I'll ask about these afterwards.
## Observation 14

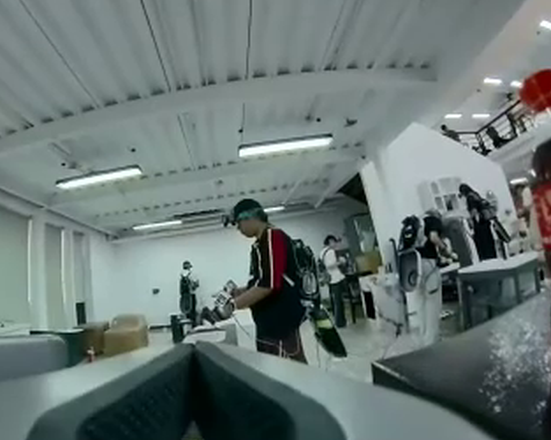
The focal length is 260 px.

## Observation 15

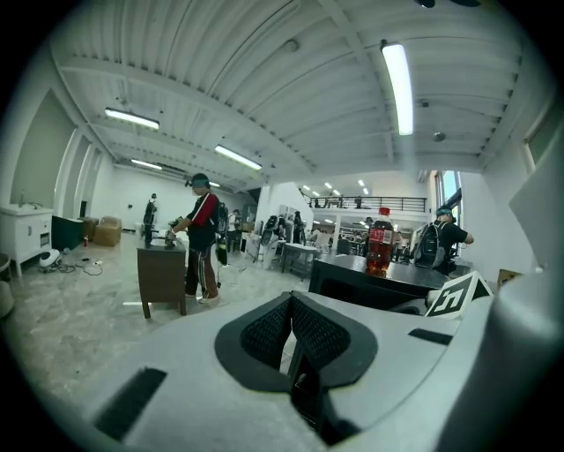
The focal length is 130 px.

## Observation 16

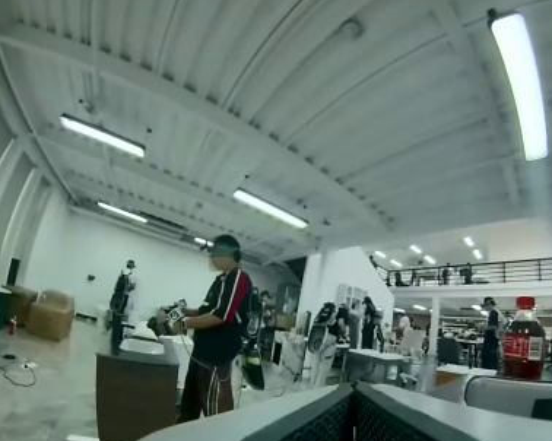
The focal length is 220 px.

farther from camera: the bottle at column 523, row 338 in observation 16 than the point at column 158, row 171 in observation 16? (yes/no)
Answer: No.
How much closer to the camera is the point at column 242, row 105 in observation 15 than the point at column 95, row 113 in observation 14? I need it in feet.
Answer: 1.3 feet.
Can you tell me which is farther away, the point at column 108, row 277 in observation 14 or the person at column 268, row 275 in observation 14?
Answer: The point at column 108, row 277 in observation 14.
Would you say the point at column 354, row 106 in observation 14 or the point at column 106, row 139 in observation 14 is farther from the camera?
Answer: The point at column 354, row 106 in observation 14.
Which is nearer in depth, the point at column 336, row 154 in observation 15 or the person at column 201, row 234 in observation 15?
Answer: The person at column 201, row 234 in observation 15.
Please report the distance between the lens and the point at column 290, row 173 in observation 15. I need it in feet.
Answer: 12.1 feet.
